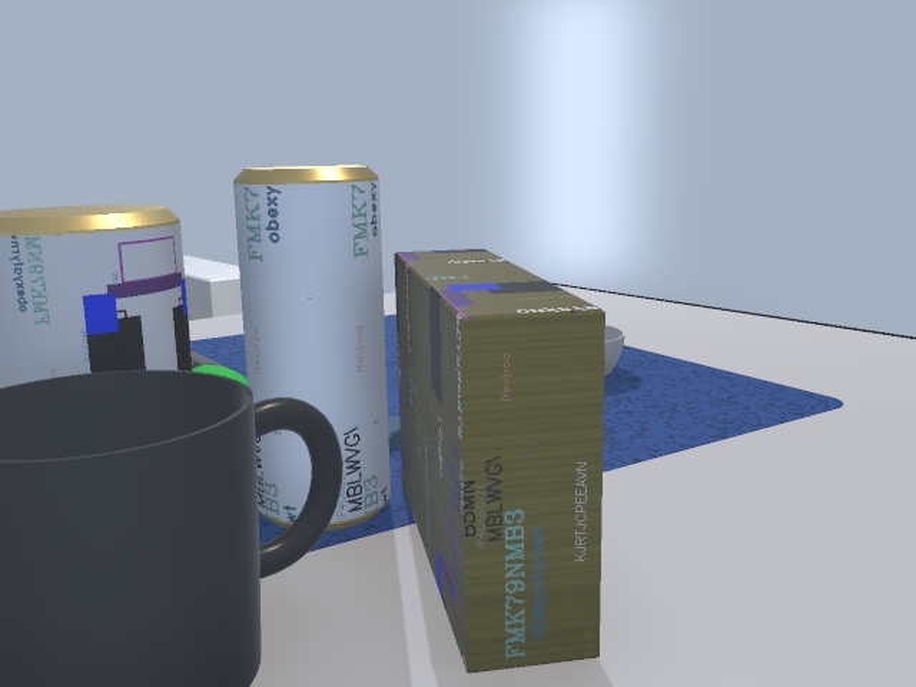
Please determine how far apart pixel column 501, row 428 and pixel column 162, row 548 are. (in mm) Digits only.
87
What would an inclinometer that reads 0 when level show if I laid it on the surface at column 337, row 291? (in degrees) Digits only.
90
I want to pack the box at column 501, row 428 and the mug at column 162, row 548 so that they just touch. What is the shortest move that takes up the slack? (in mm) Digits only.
28
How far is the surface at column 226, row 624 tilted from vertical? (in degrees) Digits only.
3
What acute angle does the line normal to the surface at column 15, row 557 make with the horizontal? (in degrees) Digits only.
2
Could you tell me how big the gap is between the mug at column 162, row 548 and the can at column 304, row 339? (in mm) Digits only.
37
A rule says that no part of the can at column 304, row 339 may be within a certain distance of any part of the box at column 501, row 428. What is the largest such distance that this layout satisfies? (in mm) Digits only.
7
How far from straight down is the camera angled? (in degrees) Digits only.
78
